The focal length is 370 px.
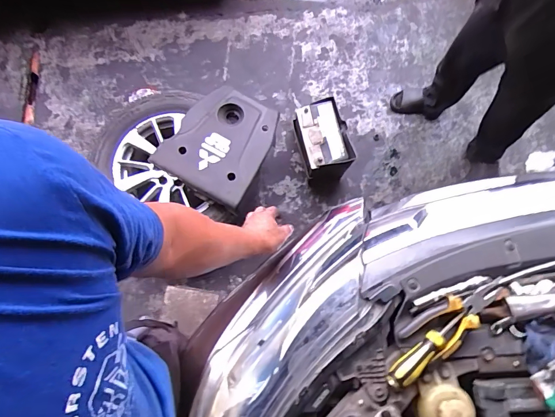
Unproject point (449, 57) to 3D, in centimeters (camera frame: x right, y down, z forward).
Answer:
(70.6, -61.9, 150.2)

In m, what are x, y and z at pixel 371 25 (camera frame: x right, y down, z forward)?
(0.521, -1.015, 2.031)

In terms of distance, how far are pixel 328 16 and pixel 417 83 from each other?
62.3 cm

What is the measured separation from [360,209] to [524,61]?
0.772 metres

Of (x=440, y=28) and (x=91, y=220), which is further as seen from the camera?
(x=440, y=28)

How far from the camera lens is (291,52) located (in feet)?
6.568

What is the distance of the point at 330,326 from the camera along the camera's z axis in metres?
0.585

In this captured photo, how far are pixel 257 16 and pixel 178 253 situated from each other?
193.6 centimetres

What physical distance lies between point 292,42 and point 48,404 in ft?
6.917

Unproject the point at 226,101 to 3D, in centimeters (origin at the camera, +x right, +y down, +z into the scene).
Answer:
(-21.8, -46.0, 157.1)

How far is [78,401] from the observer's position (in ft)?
0.759

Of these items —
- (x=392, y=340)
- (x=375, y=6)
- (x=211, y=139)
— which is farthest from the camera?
(x=375, y=6)

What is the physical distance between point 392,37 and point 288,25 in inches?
22.78

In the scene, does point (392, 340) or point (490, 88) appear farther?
point (490, 88)

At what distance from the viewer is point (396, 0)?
2172mm

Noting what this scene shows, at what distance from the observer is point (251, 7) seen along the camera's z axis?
2.072 metres

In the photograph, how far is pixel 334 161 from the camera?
160.6 centimetres

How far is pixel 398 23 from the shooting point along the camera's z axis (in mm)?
2048

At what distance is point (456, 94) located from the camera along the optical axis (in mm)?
1673

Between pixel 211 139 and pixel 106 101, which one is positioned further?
pixel 106 101

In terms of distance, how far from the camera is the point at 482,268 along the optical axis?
0.616m

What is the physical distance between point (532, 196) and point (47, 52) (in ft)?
7.276

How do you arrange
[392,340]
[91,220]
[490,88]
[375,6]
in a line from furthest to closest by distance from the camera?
1. [375,6]
2. [490,88]
3. [392,340]
4. [91,220]
